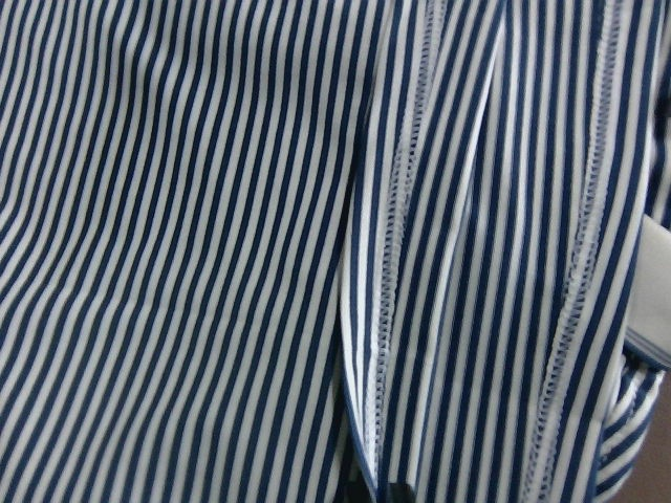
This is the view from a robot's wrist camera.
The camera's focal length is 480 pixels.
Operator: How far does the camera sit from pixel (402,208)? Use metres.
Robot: 0.173
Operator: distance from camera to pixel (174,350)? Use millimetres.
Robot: 172
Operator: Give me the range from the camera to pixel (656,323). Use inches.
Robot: 6.4
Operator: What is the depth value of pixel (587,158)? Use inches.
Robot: 6.9
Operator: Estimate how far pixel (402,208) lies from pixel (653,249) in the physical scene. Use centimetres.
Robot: 8.7
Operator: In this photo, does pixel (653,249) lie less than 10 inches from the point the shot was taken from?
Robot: Yes
